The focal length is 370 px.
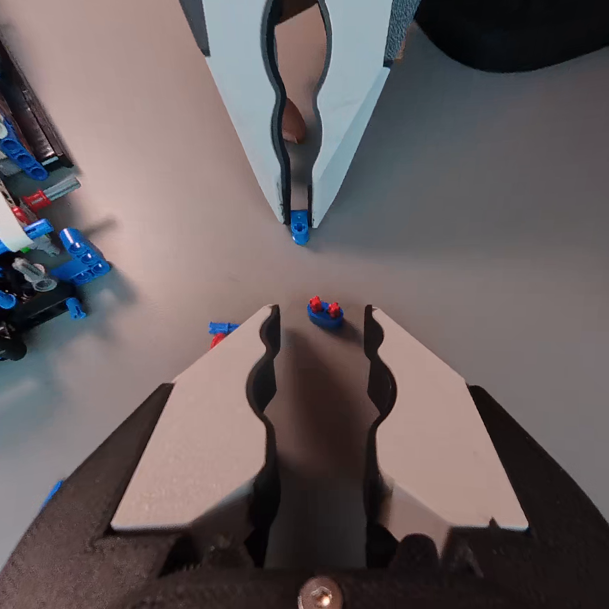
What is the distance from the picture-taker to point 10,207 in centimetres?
14.9

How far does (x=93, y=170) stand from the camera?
0.20m

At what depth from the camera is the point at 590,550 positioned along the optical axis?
53mm

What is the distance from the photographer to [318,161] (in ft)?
0.51

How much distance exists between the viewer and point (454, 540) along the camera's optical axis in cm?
5.7

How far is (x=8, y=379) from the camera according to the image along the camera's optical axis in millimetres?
155

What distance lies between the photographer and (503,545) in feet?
0.18

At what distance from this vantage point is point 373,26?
13.2cm

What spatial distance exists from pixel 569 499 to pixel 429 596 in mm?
35

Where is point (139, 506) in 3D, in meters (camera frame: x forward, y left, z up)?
(0.064, 0.029, -0.036)

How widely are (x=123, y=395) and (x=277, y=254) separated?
0.09m

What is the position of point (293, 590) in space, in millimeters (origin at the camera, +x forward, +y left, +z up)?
(47, 1, -39)

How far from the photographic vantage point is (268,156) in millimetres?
154

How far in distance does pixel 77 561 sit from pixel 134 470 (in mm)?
17

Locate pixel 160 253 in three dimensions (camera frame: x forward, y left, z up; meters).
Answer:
(0.178, 0.065, 0.021)

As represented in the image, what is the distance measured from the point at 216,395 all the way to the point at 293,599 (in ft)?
0.17
